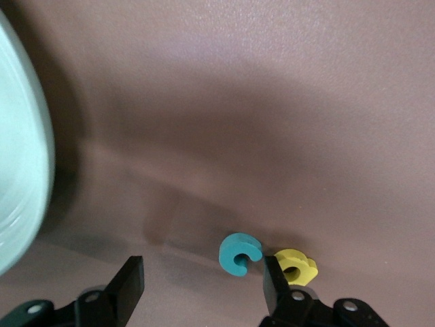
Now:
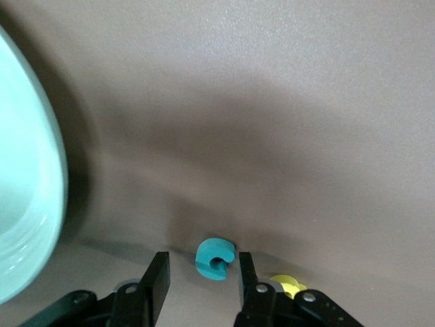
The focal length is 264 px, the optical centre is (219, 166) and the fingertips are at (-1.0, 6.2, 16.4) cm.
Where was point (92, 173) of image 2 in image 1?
[82, 165]
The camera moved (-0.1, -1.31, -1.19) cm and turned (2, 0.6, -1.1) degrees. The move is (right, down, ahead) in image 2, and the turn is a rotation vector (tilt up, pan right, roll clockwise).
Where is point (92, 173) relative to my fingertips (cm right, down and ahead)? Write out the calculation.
Same point in image 1: (82, 165)
Lens distortion: small
Without the rotation = (82, 165) rotated by (-2, -0.6, 1.1) degrees = (78, 172)
Parallax in x = 78 − 92 = -14 px
Pixels from centre = 78 − 219 = -141 px
Depth = (focal length × move right − pixels from centre × move ahead) / parallax = (264 × (-0.1) − (-141) × (-1.19)) / (-14) = (-26.4 − 167.79) / (-14) = -194.19 / (-14) = 13.9 cm
Right of the camera = (x − centre x) × depth / focal length = (92 − 219) × 13.9 / 264 = -6.7 cm
Down from the camera = (y − centre y) × depth / focal length = (173 − 166) × 13.9 / 264 = 0.4 cm
From the fingertips = (right, down, depth) − fingertips = (-6.7, 0.4, 13.9) − (-1.0, 6.2, 16.4) = (-5.7, -5.8, -2.5) cm
Would closing now pinch that exact spot? no
